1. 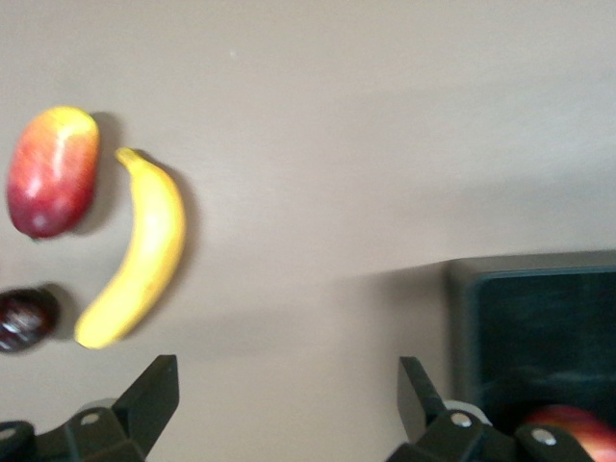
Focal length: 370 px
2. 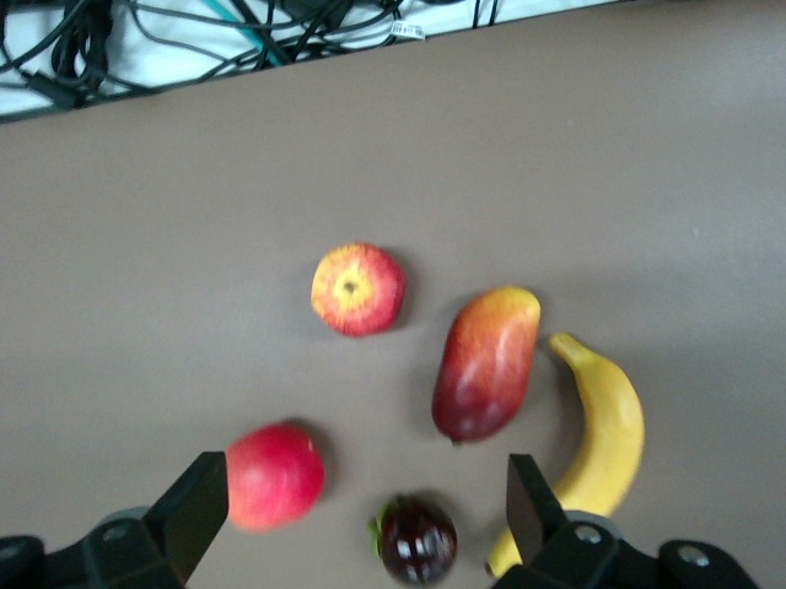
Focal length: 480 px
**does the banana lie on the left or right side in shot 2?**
right

